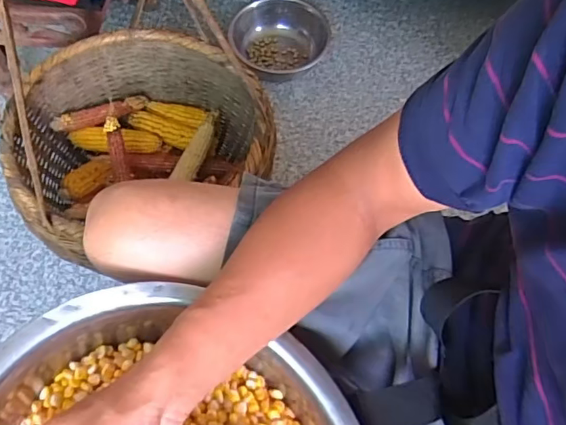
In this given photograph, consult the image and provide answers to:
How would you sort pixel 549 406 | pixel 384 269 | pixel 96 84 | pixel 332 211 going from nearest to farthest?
pixel 549 406
pixel 332 211
pixel 384 269
pixel 96 84

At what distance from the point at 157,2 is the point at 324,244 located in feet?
3.24

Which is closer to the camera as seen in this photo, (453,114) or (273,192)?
(453,114)

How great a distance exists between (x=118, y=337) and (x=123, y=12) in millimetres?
966

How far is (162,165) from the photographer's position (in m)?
0.89

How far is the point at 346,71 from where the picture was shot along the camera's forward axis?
1.15 meters

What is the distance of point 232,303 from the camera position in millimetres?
388

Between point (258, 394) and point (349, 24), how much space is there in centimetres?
97.9

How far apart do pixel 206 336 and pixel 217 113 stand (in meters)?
0.60

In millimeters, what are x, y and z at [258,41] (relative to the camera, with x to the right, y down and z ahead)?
(-60, -407, 1154)

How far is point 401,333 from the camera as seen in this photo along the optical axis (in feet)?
1.52

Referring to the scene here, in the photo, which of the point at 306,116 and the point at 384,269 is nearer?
the point at 384,269

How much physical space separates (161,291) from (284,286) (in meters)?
0.12

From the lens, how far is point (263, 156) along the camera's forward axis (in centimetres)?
70.9

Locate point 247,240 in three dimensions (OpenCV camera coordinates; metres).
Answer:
(-0.030, 0.021, 0.409)

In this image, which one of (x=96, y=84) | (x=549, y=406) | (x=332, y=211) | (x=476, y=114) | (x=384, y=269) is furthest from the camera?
(x=96, y=84)

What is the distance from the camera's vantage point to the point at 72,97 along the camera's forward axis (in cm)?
86.5

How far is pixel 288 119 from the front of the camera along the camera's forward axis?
1092 millimetres

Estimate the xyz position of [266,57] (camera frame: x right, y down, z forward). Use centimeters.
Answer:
(-4.1, -36.7, 115.5)

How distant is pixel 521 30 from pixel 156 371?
1.039 feet

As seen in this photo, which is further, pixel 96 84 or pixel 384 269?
pixel 96 84

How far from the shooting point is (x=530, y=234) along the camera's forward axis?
35.0cm

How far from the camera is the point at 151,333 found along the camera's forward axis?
485mm
